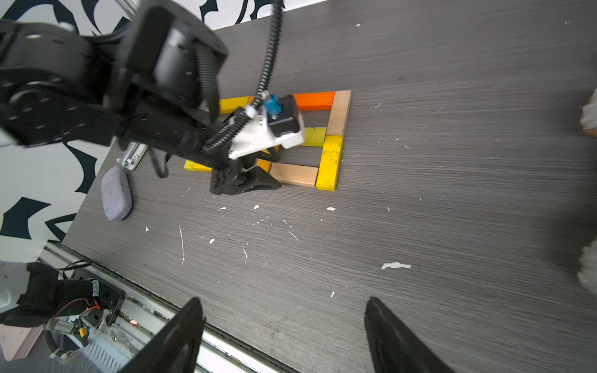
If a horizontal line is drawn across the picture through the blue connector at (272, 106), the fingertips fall below it.
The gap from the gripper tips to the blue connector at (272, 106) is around 17.3 cm.
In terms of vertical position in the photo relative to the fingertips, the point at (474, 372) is further down.
